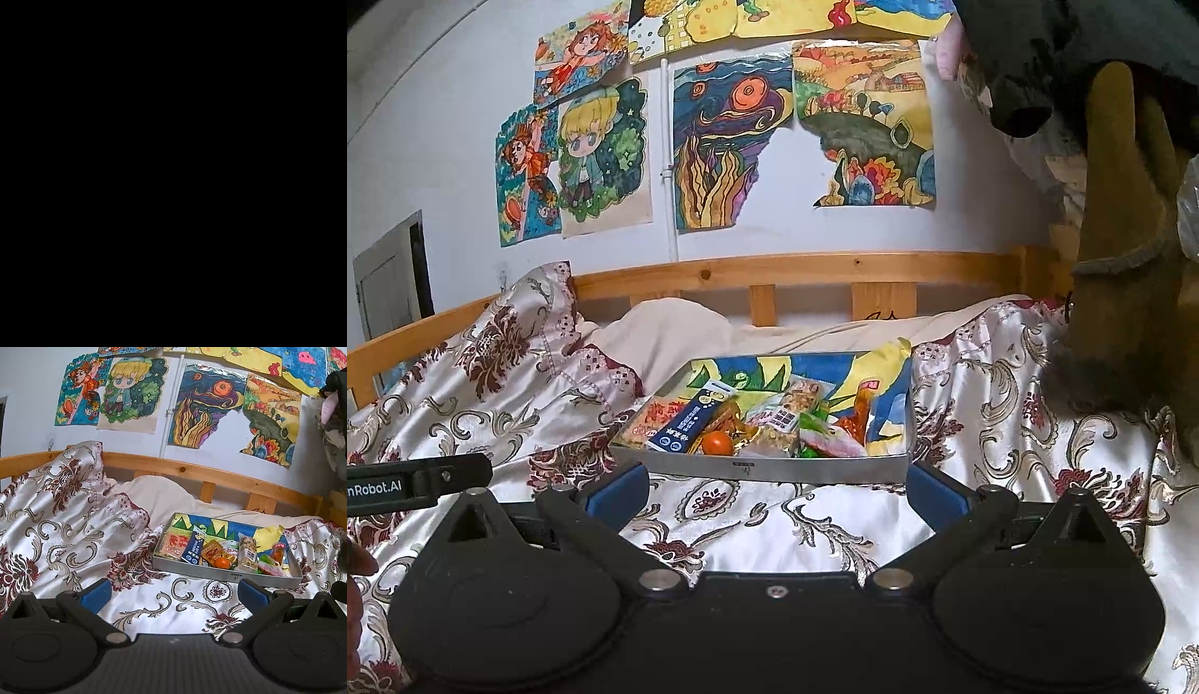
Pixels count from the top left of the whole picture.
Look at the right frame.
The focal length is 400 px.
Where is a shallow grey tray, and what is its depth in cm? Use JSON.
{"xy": [827, 473], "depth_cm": 38.2}
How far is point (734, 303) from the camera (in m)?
0.759
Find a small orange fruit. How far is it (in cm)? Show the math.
Location: (717, 443)
Opposite edges: (700, 443), (733, 443)
Span in the image = 733 − 700 = 33 px
Real span ≈ 3.6 cm
Depth = focal length × real span ÷ span in the image = 400 × 3.6 ÷ 33 = 43.6 cm
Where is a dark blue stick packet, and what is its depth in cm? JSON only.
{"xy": [689, 422], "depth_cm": 48.4}
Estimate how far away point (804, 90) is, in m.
0.644
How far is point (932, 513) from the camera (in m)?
0.106
